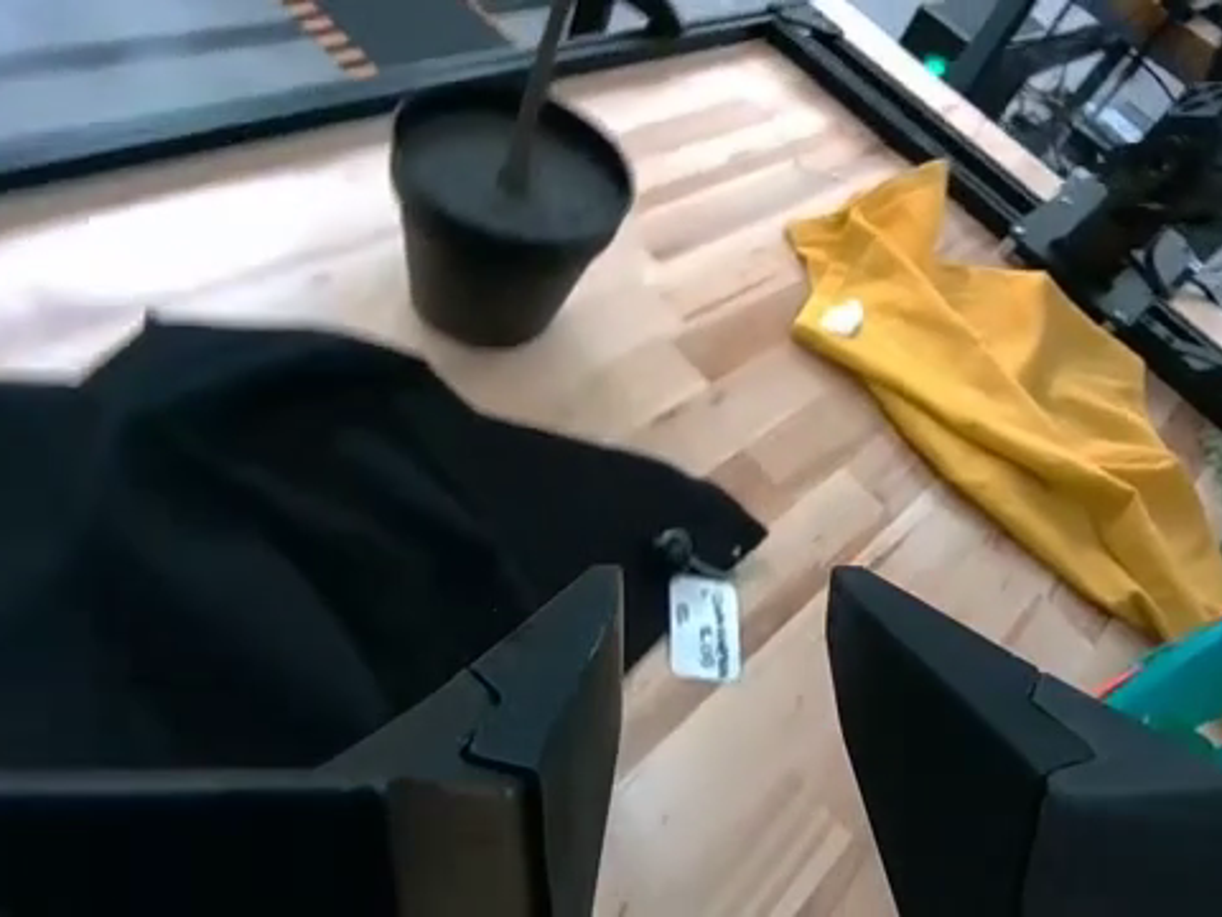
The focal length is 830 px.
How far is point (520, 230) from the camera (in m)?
0.399
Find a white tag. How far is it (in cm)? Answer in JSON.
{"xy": [706, 661], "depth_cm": 39.4}
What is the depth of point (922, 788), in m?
0.078
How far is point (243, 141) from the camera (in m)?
0.481
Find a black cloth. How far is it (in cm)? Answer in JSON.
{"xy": [215, 543], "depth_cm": 30.7}
